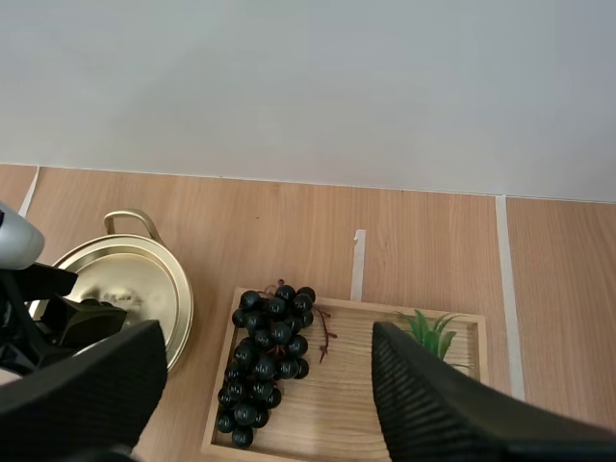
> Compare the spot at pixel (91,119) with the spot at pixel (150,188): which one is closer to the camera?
the spot at pixel (91,119)
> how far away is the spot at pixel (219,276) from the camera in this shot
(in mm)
443mm
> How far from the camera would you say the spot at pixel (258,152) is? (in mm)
435mm
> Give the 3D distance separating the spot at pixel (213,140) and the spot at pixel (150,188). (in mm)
137mm
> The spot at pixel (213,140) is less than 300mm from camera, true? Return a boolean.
false
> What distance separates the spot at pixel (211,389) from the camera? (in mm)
392mm
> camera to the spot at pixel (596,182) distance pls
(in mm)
404mm
